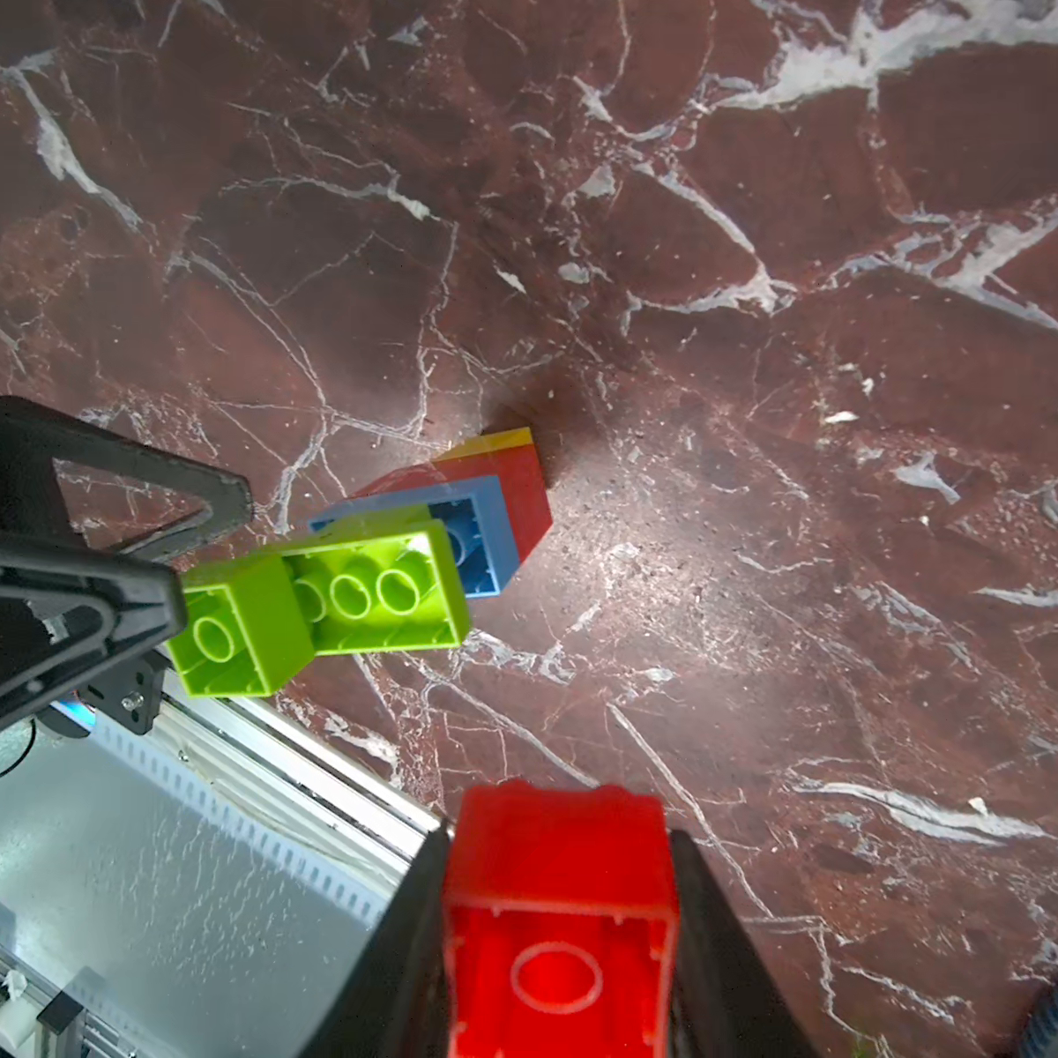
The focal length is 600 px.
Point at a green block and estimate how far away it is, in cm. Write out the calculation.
Location: (242, 648)
Opposite edges: (166, 647), (302, 613)
Size in pixels = √((302 − 166)² + (647 − 613)²) = 140 px
True size ≈ 3.9 cm
Depth = focal length × true size / size in pixels = 600 × 3.9 / 140 = 16.7 cm
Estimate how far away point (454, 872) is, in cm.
8.2
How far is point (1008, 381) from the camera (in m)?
0.213
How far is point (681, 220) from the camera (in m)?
0.227
